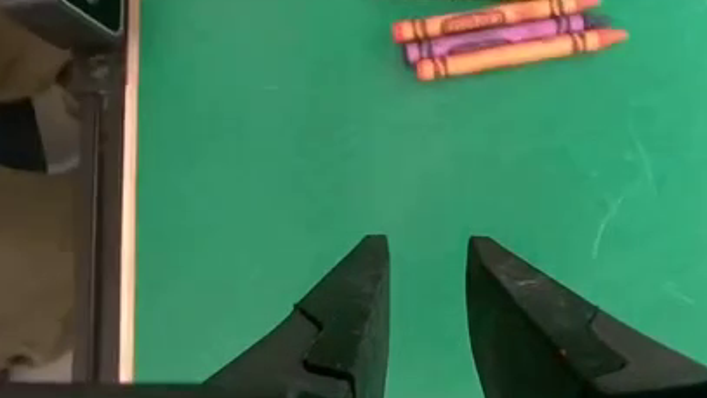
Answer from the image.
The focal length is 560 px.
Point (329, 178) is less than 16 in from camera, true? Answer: yes
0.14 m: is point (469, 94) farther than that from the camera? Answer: yes
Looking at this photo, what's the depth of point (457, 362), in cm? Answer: around 22.9 cm
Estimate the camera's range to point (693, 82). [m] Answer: around 0.234 m
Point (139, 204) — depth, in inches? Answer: around 10.0 in
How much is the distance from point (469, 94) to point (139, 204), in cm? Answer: around 15.3 cm
